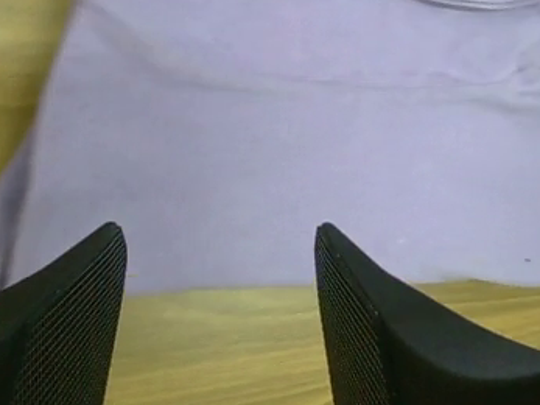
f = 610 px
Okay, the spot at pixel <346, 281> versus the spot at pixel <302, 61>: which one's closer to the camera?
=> spot at pixel <346, 281>
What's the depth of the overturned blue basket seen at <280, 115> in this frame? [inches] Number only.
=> overturned blue basket not found
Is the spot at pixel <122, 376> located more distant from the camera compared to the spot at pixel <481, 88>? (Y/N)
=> N
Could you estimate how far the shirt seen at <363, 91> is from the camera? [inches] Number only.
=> 11
